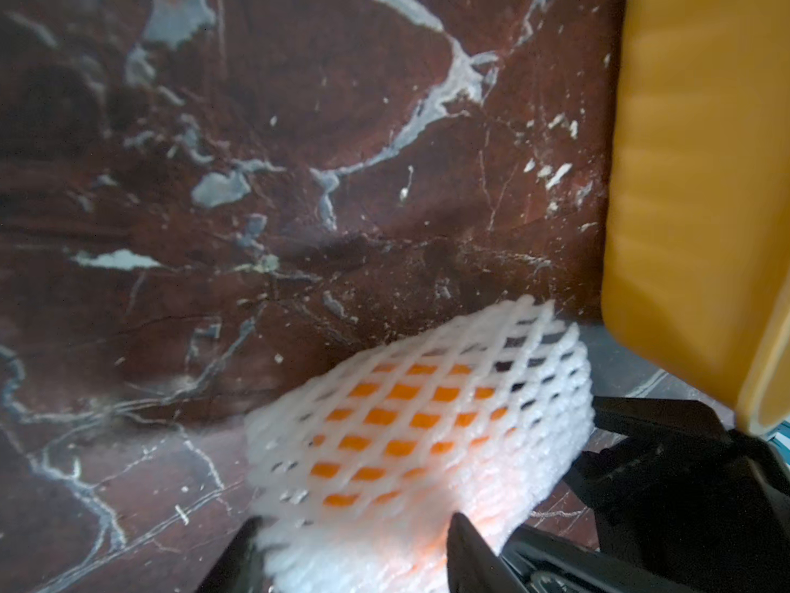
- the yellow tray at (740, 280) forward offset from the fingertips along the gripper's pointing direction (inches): 1.6
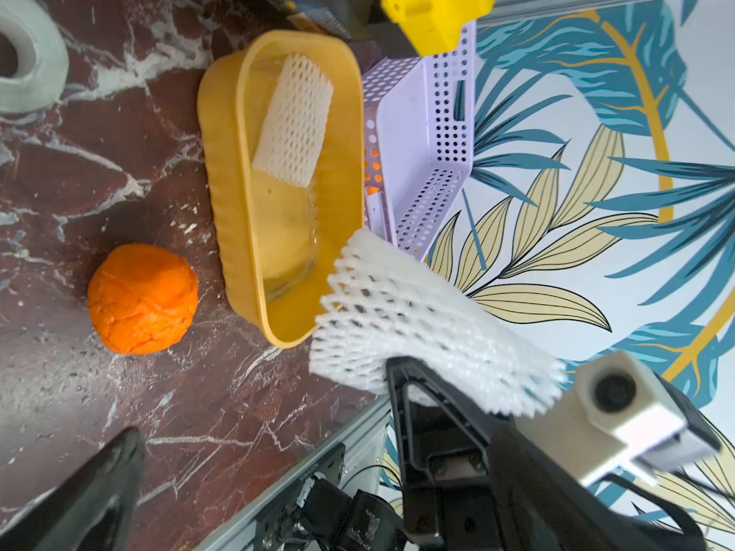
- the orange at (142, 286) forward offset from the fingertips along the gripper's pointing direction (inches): 4.5
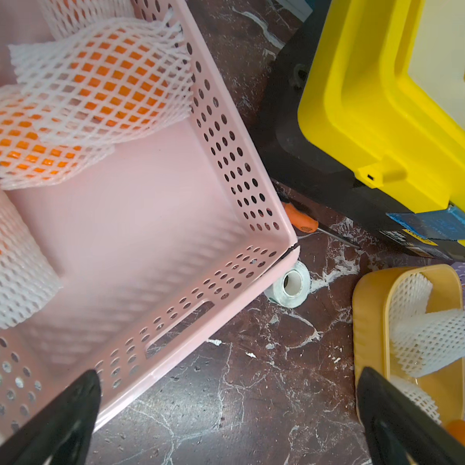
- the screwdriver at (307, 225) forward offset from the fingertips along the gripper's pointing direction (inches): 9.1
